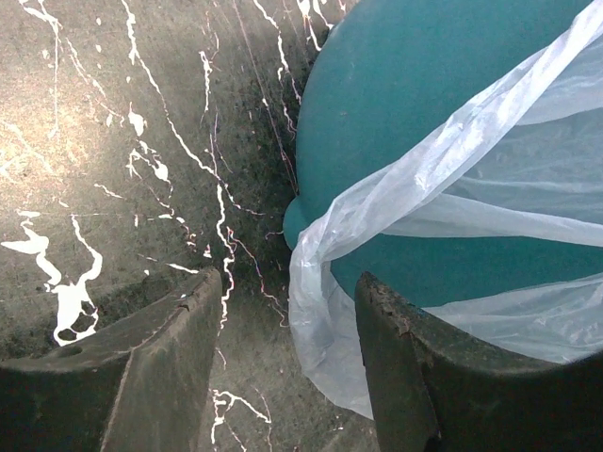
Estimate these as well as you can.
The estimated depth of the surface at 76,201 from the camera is 6.0 in.
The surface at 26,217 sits 5.5 in from the camera.
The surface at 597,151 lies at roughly 4.2 in from the camera.
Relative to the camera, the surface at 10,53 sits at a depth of 5.4 in.
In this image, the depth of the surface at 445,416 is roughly 2.4 in.
